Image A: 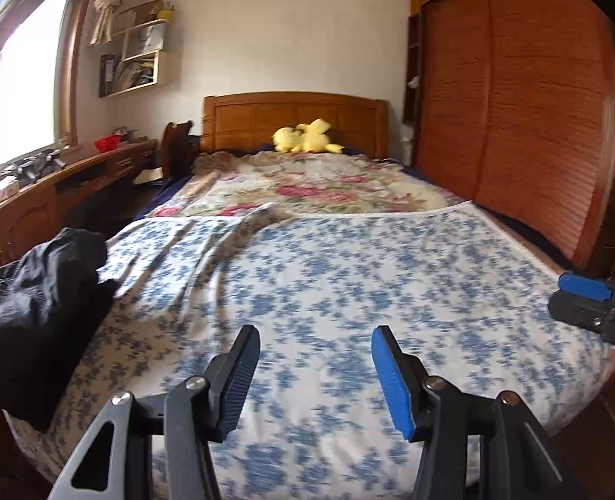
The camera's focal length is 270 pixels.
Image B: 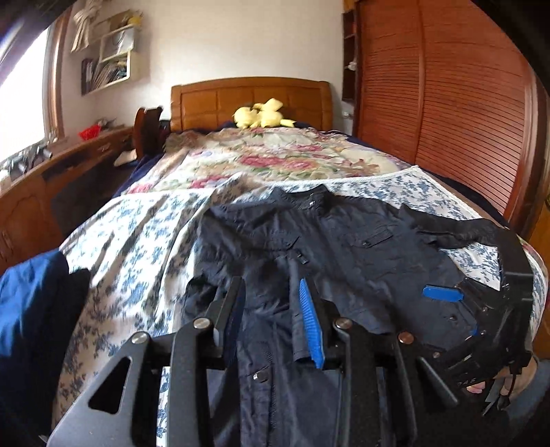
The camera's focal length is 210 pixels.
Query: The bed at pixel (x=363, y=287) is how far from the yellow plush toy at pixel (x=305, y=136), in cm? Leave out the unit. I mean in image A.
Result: 151.6
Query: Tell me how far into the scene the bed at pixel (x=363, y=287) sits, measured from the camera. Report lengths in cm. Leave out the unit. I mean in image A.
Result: 54.6
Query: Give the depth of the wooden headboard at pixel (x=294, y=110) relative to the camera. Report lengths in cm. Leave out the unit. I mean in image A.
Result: 182.8
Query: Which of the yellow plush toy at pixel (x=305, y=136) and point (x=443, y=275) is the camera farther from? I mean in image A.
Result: yellow plush toy at pixel (x=305, y=136)
